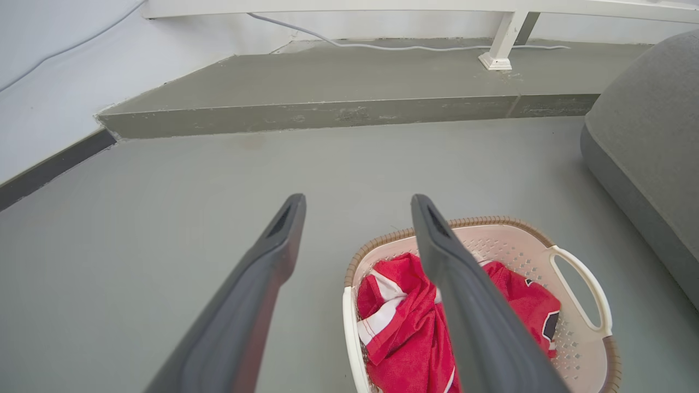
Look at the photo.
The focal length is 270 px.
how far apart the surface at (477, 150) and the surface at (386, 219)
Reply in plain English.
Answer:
My estimate is 29.5 centimeters.
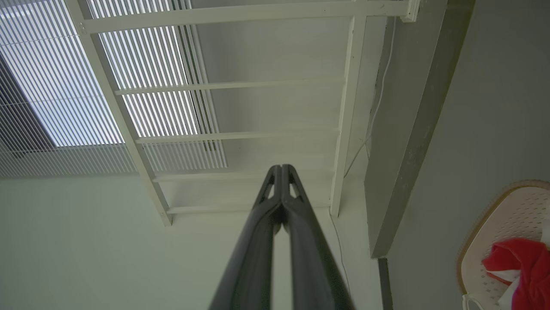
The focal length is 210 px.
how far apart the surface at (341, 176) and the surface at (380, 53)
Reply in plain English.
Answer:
My estimate is 52.5 centimeters.
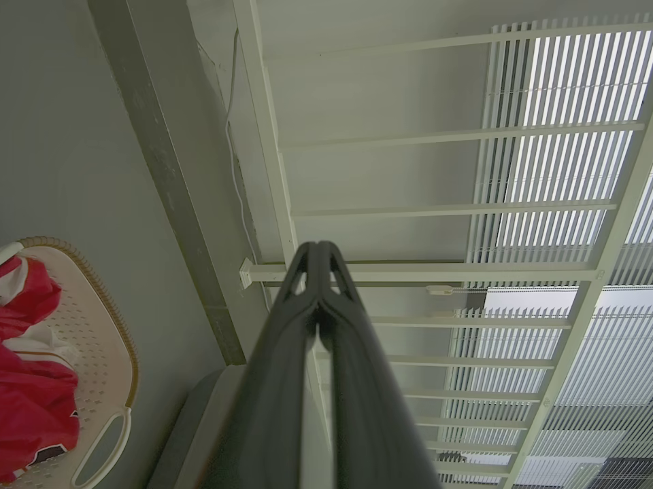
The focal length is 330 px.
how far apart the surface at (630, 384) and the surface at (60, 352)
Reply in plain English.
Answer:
My estimate is 182.4 centimeters.
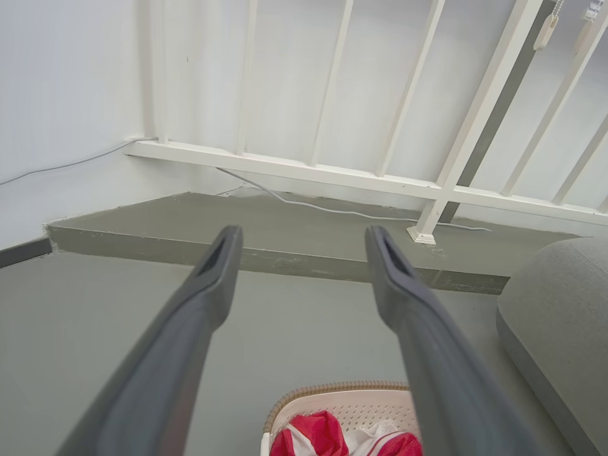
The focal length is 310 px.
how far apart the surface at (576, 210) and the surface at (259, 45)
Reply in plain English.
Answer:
My estimate is 103.9 centimeters.
